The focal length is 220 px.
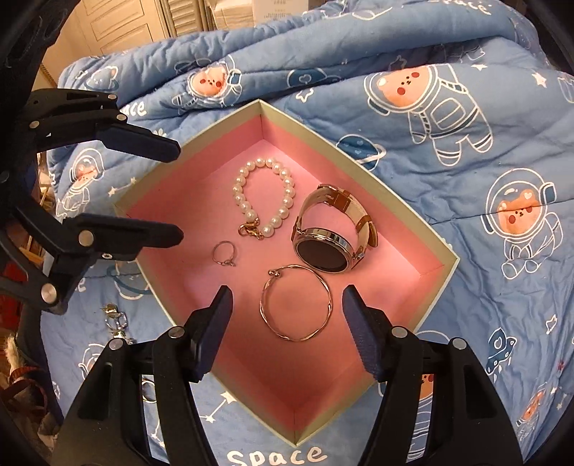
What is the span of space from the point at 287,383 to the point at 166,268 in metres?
0.125

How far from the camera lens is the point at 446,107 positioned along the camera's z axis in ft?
0.357

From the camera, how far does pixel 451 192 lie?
14.8 centimetres

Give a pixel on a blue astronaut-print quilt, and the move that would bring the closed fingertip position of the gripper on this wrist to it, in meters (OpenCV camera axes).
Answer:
(448, 151), offset (0.128, -0.100, 0.003)

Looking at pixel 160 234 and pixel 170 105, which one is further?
pixel 170 105

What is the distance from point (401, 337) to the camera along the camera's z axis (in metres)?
0.069

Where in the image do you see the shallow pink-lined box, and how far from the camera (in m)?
[436, 247], 0.121 m

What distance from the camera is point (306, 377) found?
0.128 meters

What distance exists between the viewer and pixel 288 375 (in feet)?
0.421

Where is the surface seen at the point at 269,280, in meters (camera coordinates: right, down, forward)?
(-0.012, 0.035, 0.154)

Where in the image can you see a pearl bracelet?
(264, 199)

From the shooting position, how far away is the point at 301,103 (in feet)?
0.645

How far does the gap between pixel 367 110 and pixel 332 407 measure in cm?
21.4

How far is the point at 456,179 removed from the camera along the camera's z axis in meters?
0.141

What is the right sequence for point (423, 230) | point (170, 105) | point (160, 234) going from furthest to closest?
point (170, 105), point (423, 230), point (160, 234)

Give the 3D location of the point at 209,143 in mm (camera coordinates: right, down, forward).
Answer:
(-63, -72, 163)

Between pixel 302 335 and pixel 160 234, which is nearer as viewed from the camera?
pixel 160 234

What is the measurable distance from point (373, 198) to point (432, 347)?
0.106m

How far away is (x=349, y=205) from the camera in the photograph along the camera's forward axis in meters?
0.164

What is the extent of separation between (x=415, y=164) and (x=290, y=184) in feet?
0.367
